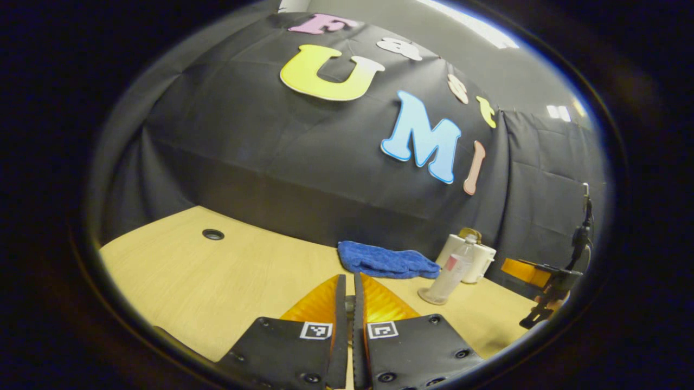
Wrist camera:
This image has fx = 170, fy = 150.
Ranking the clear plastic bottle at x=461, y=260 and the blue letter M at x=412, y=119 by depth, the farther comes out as the blue letter M.
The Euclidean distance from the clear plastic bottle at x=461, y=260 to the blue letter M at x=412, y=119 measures 561 millimeters.
